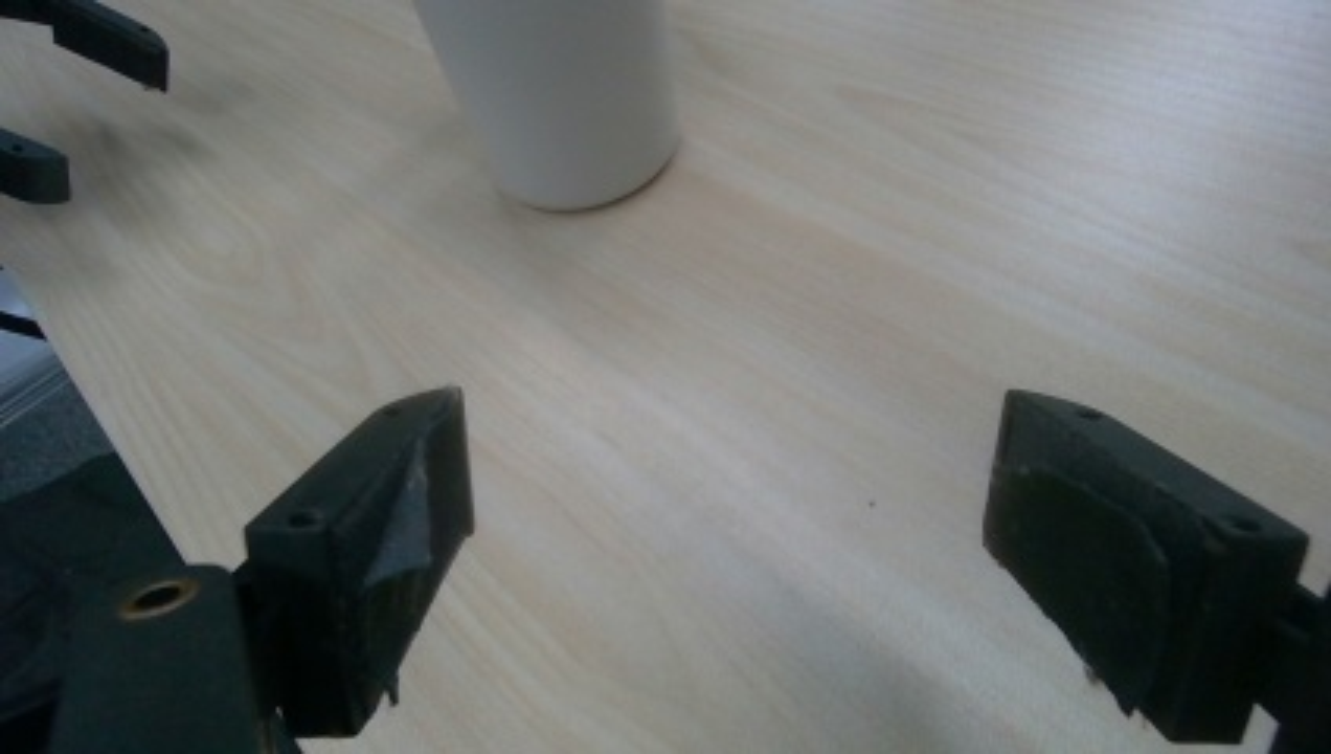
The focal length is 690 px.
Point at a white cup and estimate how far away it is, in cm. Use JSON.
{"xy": [557, 70], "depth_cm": 19.3}
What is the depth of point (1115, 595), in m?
0.074
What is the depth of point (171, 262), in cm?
25.4
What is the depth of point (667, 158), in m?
0.237
